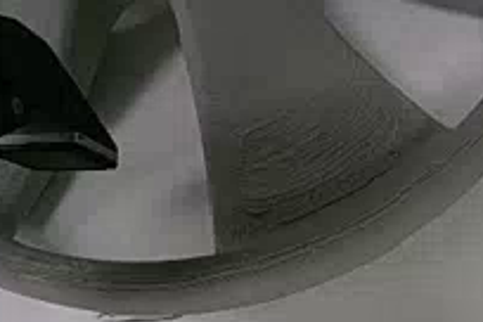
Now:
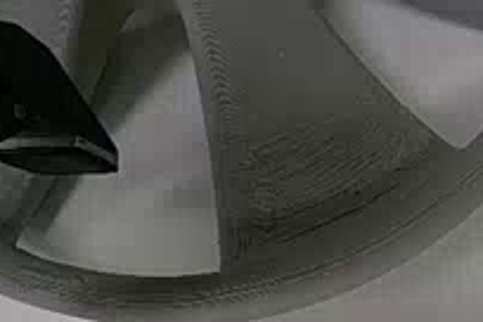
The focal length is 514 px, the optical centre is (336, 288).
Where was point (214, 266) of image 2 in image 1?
[208, 252]
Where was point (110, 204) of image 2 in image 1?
[106, 202]
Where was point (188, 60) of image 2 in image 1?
[179, 56]
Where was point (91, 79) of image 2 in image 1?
[85, 79]
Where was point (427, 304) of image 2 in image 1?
[427, 291]
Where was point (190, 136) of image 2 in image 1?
[184, 131]
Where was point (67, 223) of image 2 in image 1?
[64, 222]
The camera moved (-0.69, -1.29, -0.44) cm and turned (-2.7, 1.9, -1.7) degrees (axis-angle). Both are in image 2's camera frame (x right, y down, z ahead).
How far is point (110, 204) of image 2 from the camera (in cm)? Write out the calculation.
Same point in image 1: (106, 202)
Lens distortion: small
With the camera's turn undone = (106, 202) rotated by (2.7, -1.9, 1.7) degrees = (86, 168)
Disparity in y = 168 - 204 = -36 px
Pixels from centre = 168 - 288 = -120 px
Depth = (focal length * move down - pixels from centre * move ahead) / disparity = (514 * (-1.29) - (-120) * (-0.44)) / (-36) = (-663.06 - 52.8) / (-36) = -715.86 / (-36) = 19.9 cm
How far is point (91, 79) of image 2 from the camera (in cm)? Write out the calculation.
Same point in image 1: (85, 79)
Lens distortion: small
With the camera's turn undone = (85, 79) rotated by (2.7, -1.9, 1.7) degrees = (65, 38)
Disparity in y = 38 - 79 = -41 px
Pixels from centre = 38 - 288 = -250 px
Depth = (focal length * move down - pixels from centre * move ahead) / disparity = (514 * (-1.29) - (-250) * (-0.44)) / (-41) = (-663.06 - 110) / (-41) = -773.06 / (-41) = 18.9 cm
